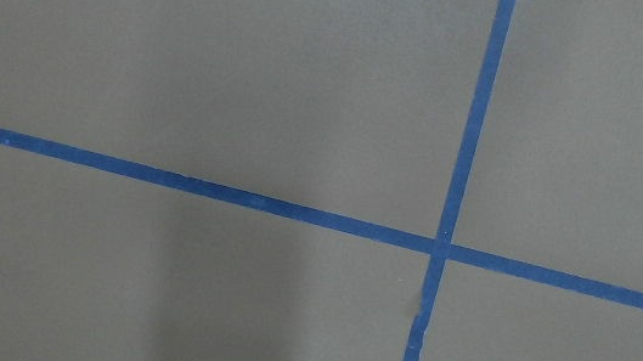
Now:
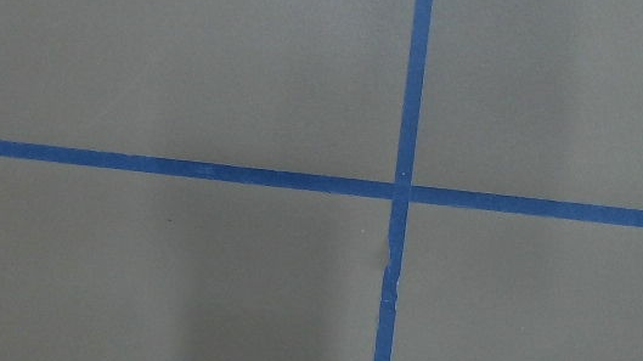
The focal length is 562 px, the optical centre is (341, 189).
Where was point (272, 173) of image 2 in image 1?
[322, 213]
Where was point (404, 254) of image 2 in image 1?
[434, 307]
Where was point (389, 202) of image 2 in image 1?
[427, 256]
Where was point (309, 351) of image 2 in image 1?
out of view
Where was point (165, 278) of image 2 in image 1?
[205, 298]
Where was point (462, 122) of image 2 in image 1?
[506, 192]
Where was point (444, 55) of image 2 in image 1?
[499, 127]
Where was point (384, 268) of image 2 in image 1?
[414, 316]
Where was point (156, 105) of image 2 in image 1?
[218, 132]
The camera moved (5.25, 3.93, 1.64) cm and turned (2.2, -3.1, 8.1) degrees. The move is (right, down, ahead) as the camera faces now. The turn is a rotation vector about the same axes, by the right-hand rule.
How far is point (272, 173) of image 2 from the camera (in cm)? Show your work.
Match in image 1: (322, 213)
Lens distortion: small
Corrected for the turn = (322, 213) rotated by (-2.2, 3.1, -8.1) degrees = (357, 235)
Disparity in x = 357 - 272 = 85 px
Pixels from centre = 357 - 341 = 16 px
Depth = (focal length * move right - pixels from centre * move ahead) / disparity = (562 * 5.25 - 16 * 1.64) / 85 = (2950.5 - 26.24) / 85 = 2924.26 / 85 = 34.4 cm
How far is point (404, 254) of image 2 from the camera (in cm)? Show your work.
Match in image 1: (434, 307)
Lens distortion: small
Corrected for the turn = (434, 307) rotated by (-2.2, 3.1, -8.1) degrees = (484, 314)
Disparity in x = 484 - 404 = 80 px
Pixels from centre = 484 - 341 = 143 px
Depth = (focal length * move right - pixels from centre * move ahead) / disparity = (562 * 5.25 - 143 * 1.64) / 80 = (2950.5 - 234.52) / 80 = 2715.98 / 80 = 33.9 cm
